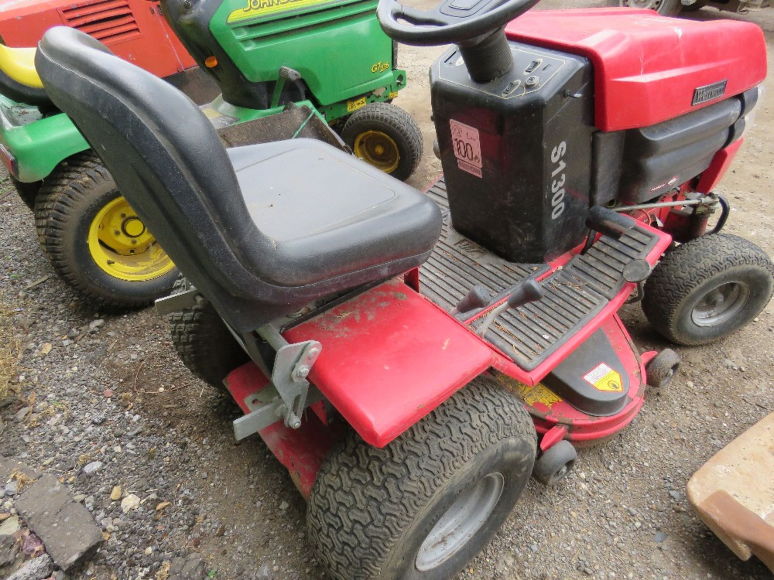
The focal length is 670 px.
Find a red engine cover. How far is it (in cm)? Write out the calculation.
Pixel: (649, 59)
Opposite edges: (505, 33), (765, 73)
Size in the image = sqrt((765 - 505)^2 + (73 - 33)^2) = 263 px
True size ≈ 62.4 cm
Distance from the camera = focal length * true size / size in the image = 670 * 62.4 / 263 = 159.0 cm
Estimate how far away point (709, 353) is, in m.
1.99
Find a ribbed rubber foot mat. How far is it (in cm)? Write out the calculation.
Pixel: (557, 288)
Opposite edges: (420, 278), (618, 290)
Size in the image = sqrt((618 - 420)^2 + (290 - 278)^2) = 198 px
True size ≈ 49.7 cm
Distance from the camera = focal length * true size / size in the image = 670 * 49.7 / 198 = 168.2 cm
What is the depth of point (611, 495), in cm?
163.3
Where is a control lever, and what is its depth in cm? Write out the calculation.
Pixel: (514, 301)
Opposite edges: (476, 331), (539, 284)
Size in the image = sqrt((539 - 476)^2 + (331 - 284)^2) = 79 px
True size ≈ 16.1 cm
Distance from the camera = focal length * true size / size in the image = 670 * 16.1 / 79 = 136.5 cm
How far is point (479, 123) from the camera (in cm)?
154.2
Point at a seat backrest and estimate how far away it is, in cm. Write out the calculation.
Pixel: (156, 157)
Opposite edges: (57, 29), (254, 284)
Size in the image = sqrt((254 - 57)^2 + (284 - 29)^2) = 322 px
True size ≈ 44.5 cm
Distance from the camera = focal length * true size / size in the image = 670 * 44.5 / 322 = 92.6 cm
